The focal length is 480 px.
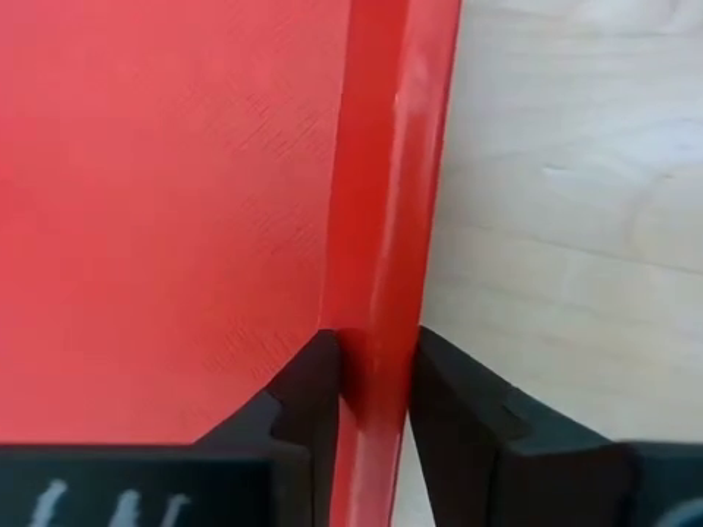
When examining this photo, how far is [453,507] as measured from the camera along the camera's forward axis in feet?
0.241

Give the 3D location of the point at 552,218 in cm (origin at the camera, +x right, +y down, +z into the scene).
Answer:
(4.4, -1.0, 10.7)

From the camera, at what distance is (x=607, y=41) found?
99mm

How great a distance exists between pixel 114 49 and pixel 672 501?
140 millimetres

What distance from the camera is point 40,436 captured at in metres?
0.142

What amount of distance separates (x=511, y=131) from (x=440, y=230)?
0.026m

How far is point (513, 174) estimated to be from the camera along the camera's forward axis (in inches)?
4.16

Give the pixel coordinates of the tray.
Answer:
[128, 220]

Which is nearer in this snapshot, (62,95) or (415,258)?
(415,258)

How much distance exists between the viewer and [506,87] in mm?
103

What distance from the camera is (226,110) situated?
12.0 cm

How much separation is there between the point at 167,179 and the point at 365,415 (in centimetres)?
8.0

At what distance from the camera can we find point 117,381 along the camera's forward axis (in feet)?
0.453

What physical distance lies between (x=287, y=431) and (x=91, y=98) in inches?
4.27

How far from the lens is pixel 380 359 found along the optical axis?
0.316 feet

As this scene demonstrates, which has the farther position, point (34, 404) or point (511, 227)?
point (34, 404)

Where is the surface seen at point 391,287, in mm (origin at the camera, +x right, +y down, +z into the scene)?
(8, 5, 96)
